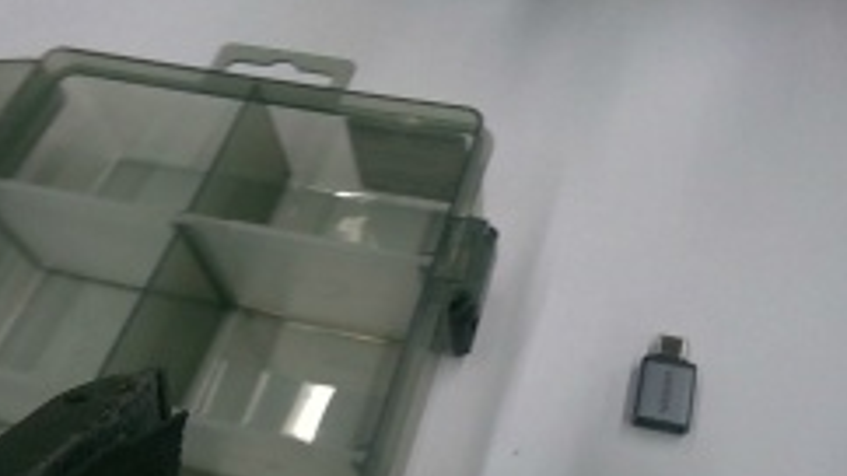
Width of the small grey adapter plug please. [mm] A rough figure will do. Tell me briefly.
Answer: My estimate is 15 mm.
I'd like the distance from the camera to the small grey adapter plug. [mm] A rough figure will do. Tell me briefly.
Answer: 191 mm.
